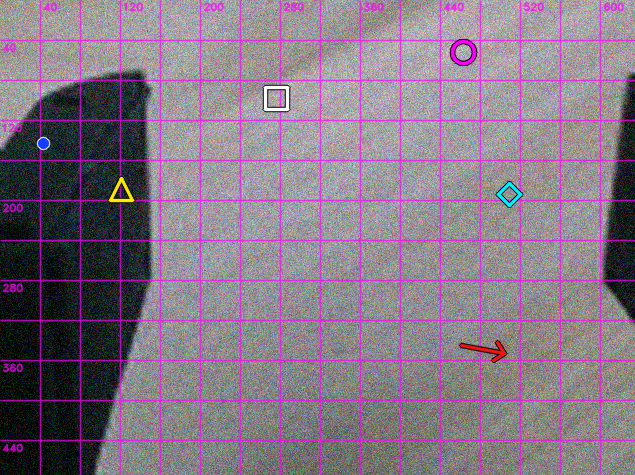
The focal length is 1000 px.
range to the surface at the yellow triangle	3.6 inches.
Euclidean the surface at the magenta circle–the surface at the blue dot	4.1 inches.
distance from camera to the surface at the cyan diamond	6.4 inches.
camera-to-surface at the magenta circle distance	6.9 inches.
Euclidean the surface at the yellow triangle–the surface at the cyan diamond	3.4 inches.
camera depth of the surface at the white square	6.6 inches.
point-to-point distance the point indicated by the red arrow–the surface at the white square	2.2 inches.
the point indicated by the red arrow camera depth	5.9 inches.
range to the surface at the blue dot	3.4 inches.
